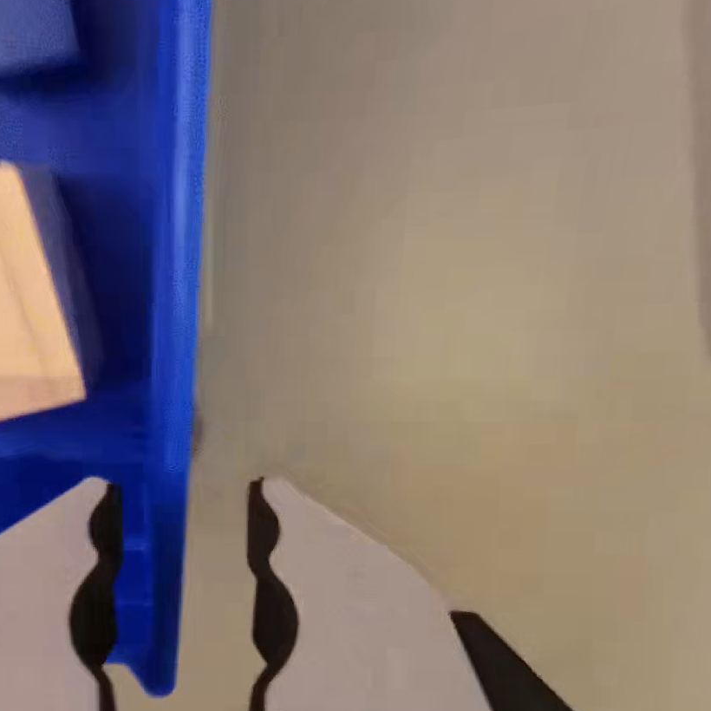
Operator: How far back from the lens is the surface at (657, 505)? Report lengths in inches. Return JSON.
Robot: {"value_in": 10.1}
Operator: distance from camera to the surface at (642, 338)? Report lengths in inches. Return JSON.
Robot: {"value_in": 9.5}
Operator: How far from the camera would you say the surface at (594, 56) is? Report lengths in inches. Return JSON.
Robot: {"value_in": 8.8}
Operator: Which has the larger distance to the camera, the surface at (688, 616) or the surface at (219, 617)? Return JSON.
Robot: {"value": "surface at (688, 616)"}
Operator: Determine the distance from the surface at (325, 155) to the surface at (219, 617). Report lengths in inches. Return JSON.
Robot: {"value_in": 5.8}
Operator: is the surface at (314, 306) further away than 4 inches from cam
Return JSON.
Robot: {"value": true}
Operator: Report the depth value at the surface at (325, 155). Report lengths in inches. Return JSON.
Robot: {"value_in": 8.4}
